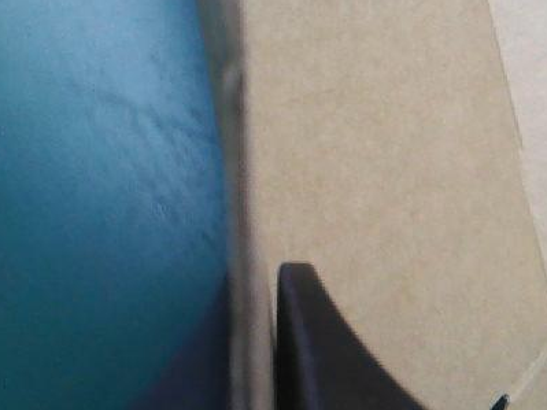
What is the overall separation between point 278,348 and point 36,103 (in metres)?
0.22

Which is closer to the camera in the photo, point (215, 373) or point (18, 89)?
point (215, 373)

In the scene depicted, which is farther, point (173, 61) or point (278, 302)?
point (173, 61)

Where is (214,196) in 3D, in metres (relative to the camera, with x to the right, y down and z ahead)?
(-0.026, -0.004, 0.301)

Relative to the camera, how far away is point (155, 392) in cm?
8.0

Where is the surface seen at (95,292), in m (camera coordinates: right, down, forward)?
(-0.076, 0.037, 0.294)

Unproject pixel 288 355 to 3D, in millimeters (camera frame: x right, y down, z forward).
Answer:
(2, 20, 95)

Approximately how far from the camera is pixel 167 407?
7.7cm

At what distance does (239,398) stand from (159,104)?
0.768 ft

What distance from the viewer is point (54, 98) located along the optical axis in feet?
0.96

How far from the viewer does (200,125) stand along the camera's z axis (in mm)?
301

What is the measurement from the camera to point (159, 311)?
0.975 ft

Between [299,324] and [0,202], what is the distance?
0.745ft

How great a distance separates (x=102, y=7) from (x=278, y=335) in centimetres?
23.4

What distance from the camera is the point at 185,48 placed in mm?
300

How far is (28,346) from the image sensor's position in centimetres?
28.9

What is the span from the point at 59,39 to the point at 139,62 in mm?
36

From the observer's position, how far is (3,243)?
0.948ft

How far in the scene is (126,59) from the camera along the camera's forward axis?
298 mm

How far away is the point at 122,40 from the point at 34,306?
120 millimetres
